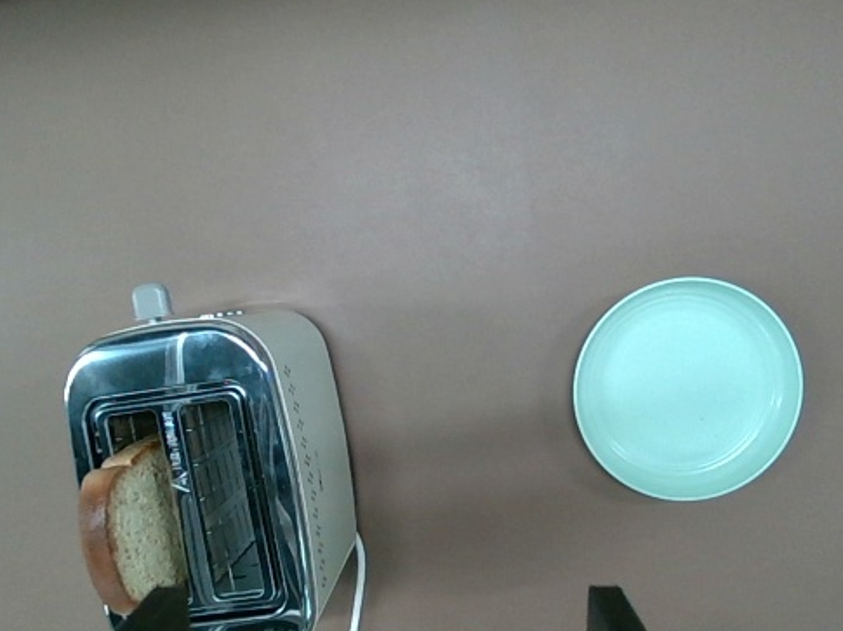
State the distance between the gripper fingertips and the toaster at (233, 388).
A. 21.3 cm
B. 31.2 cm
B
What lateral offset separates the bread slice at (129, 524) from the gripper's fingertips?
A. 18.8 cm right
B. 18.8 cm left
B
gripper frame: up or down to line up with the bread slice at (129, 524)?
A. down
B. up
A
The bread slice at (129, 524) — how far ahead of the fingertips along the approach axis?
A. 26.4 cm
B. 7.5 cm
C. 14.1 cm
A
